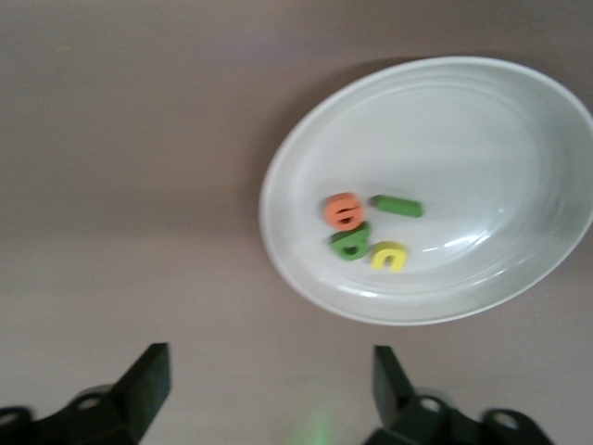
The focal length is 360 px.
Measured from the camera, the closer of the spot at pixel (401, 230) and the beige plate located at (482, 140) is the beige plate located at (482, 140).
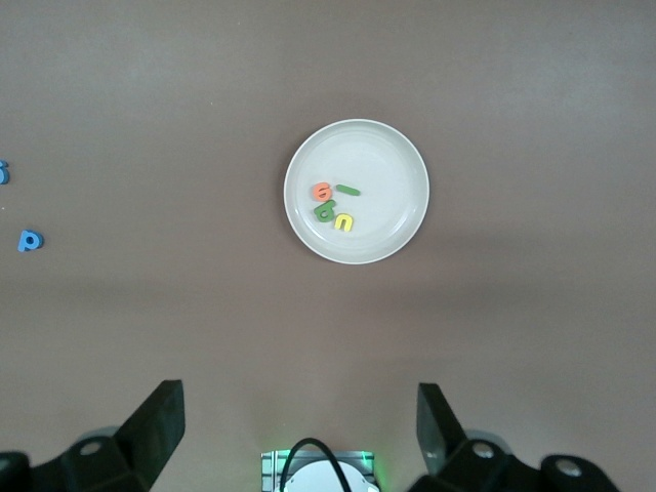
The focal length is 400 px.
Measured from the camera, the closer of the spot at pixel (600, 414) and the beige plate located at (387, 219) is the beige plate located at (387, 219).
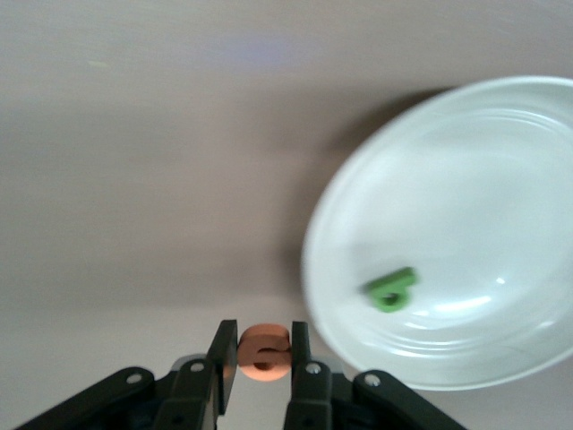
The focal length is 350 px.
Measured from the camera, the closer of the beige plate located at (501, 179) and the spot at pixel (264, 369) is the spot at pixel (264, 369).
